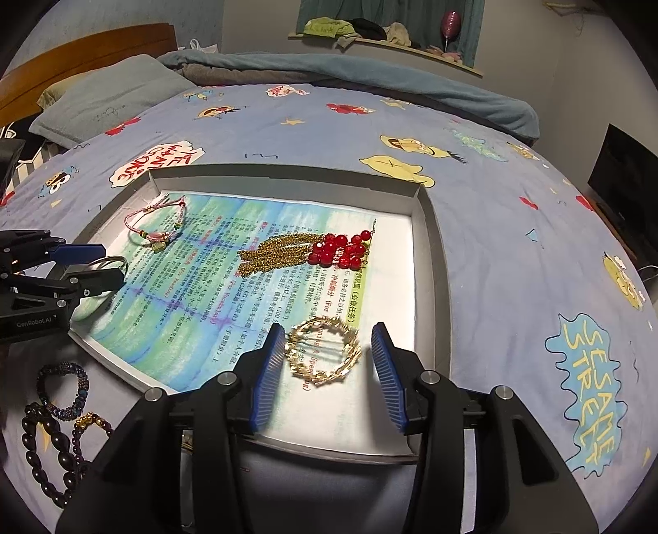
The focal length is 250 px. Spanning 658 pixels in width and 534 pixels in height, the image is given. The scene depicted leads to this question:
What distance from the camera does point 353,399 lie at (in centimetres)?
11.3

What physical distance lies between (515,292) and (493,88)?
2.271m

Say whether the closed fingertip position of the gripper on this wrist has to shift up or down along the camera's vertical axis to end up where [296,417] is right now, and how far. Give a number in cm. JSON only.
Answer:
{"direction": "down", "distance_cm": 3.4}

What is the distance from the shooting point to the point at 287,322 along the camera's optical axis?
5.68 inches

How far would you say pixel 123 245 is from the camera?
7.14 inches

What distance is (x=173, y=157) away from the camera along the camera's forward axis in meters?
0.314

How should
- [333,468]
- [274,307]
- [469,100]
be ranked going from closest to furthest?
[333,468], [274,307], [469,100]

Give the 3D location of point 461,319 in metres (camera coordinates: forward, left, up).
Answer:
(0.148, -0.089, -0.033)

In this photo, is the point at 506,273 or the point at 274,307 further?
the point at 506,273

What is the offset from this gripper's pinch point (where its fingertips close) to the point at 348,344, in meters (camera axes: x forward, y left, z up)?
(0.004, -0.011, -0.005)

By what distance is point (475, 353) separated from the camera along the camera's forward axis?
130 millimetres

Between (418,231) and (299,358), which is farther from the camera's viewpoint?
(418,231)

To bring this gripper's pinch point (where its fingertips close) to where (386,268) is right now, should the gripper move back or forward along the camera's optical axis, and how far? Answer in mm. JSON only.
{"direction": "forward", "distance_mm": 46}

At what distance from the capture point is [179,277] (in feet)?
0.532

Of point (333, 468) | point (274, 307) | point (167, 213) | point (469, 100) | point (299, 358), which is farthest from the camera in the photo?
point (469, 100)

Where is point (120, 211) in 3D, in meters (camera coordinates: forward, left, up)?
(0.196, 0.217, 0.060)

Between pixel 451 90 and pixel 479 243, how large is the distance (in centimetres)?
92.5

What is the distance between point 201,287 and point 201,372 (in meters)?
0.062

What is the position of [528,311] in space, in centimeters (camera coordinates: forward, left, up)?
(15.3, -16.3, -3.4)

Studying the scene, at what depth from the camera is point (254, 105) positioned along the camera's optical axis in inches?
21.29

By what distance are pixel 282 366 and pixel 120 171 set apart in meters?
0.405

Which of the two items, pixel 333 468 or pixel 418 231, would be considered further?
pixel 418 231

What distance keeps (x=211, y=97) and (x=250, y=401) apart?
90.0cm

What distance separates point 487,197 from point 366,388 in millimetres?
300

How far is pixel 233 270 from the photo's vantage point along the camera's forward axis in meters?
0.170

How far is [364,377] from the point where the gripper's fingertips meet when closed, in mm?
28

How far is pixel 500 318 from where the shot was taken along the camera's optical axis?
148 mm
